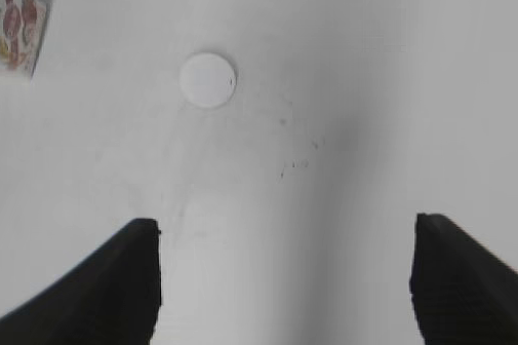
> Quick check: width of the cap seen at (x=208, y=80)?
A. 0.084 meters
B. 0.020 meters
C. 0.172 meters
D. 0.041 meters
D
> Looking at this photo, is the cap seen at (x=208, y=80) or the bottle seen at (x=0, y=24) farther from where the picture was taken?
A. the cap
B. the bottle
A
